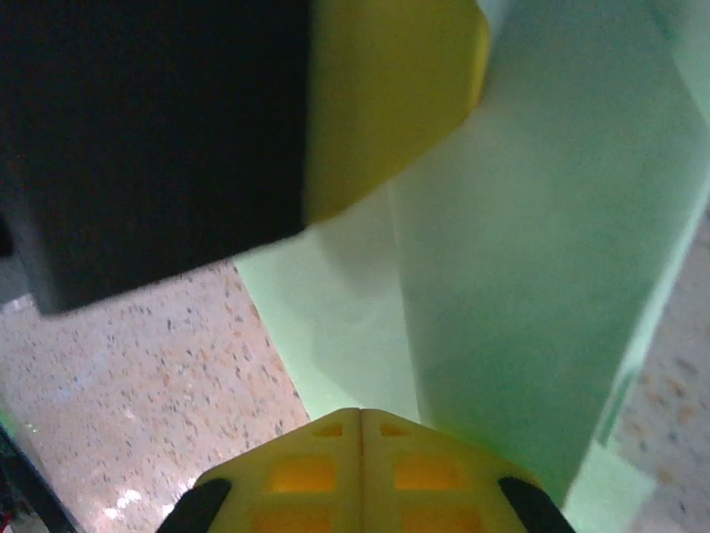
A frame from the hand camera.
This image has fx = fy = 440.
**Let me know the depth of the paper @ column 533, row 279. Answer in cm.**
approx. 7.5 cm

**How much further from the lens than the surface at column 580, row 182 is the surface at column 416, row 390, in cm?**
approx. 2.7 cm

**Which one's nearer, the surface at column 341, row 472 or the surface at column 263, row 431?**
the surface at column 341, row 472

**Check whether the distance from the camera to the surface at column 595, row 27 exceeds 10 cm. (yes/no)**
no

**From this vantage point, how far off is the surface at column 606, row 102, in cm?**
approx. 6.3 cm

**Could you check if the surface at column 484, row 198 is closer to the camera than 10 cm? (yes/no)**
yes

